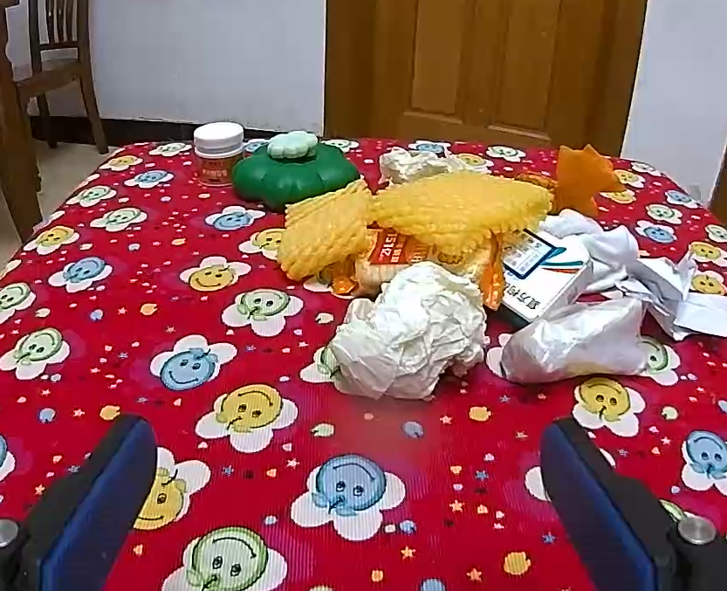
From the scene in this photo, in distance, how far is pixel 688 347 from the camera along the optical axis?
0.857ft

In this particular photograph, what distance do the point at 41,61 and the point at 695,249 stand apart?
7.819 ft

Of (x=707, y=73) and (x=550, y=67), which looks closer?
(x=707, y=73)

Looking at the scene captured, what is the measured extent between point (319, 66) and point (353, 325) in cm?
162.9

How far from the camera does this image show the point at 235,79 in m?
1.76

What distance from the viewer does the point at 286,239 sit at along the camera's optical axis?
1.029 ft

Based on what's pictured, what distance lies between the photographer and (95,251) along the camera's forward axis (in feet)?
1.05

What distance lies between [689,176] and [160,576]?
179.2cm

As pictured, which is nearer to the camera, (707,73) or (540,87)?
(707,73)

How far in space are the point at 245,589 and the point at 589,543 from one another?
11.7 centimetres

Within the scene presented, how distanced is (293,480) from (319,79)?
1.69m

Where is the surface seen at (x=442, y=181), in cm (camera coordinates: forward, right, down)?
(30.0, 4.5, -6.5)

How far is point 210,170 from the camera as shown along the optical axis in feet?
1.32

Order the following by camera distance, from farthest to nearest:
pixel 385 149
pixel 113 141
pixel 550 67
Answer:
1. pixel 113 141
2. pixel 550 67
3. pixel 385 149

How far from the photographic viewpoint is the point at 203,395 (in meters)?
0.23

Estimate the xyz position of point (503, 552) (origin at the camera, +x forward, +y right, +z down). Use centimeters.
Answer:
(16.6, 4.8, 8.9)

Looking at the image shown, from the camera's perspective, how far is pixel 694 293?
0.28 m

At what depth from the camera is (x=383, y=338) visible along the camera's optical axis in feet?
0.69

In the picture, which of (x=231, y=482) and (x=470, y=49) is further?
(x=470, y=49)

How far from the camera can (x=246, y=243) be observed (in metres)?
0.34

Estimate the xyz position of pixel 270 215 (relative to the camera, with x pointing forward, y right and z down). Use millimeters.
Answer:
(374, -66, -57)

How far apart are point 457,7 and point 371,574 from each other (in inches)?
71.48

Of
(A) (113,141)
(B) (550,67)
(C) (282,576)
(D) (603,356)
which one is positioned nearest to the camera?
(C) (282,576)
